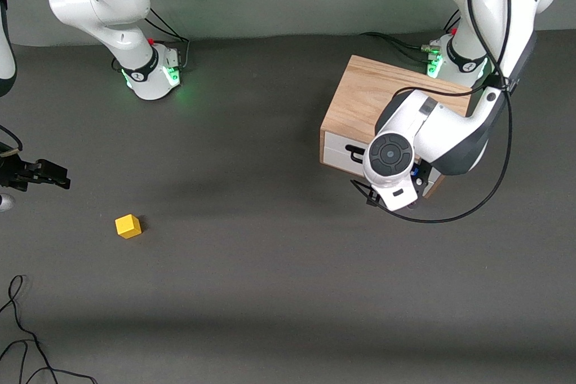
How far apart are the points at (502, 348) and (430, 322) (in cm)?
18.7
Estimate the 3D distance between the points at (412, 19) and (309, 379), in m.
1.208
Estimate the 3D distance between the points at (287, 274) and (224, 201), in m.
0.296
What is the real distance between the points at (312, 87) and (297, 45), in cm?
18.8
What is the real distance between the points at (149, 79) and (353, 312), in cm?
95.9
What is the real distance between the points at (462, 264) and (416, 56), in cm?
72.8
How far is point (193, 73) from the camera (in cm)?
129.6
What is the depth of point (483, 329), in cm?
96.5
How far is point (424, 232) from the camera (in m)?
1.061
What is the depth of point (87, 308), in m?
1.022
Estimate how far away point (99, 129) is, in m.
1.235
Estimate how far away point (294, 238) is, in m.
1.076
